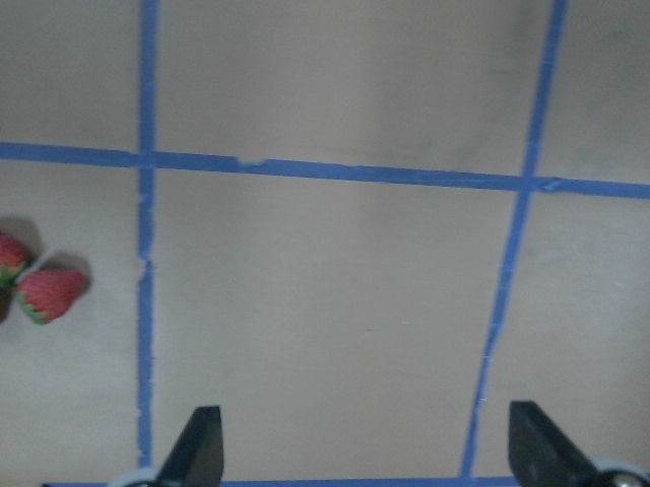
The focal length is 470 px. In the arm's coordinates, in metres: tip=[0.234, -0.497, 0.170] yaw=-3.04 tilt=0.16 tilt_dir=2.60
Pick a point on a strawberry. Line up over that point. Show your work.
Strawberry: pixel (46, 293)
Spot straight below the gripper: (317, 285)
Offset right in the picture ≈ -0.160 m
Offset up in the picture ≈ 0.011 m
Picture right, in the arm's axes = (cos(yaw), sin(yaw)) = (cos(-3.04), sin(-3.04)) = (-0.995, -0.101)
Picture up, in the arm's axes = (-sin(yaw), cos(yaw)) = (0.101, -0.995)
Move = offset right × picture right + offset up × picture up = -0.160 × (-0.995, -0.101) + 0.011 × (0.101, -0.995) = (0.160, 0.005) m
Target = tip + move = (0.234, -0.497) + (0.160, 0.005) = (0.394, -0.492) m
Distance to move = √(0.160² + 0.005²) = 0.160 m
Lined up before the move (within 0.02 m)? 0.160 ≥ 0.02, so no
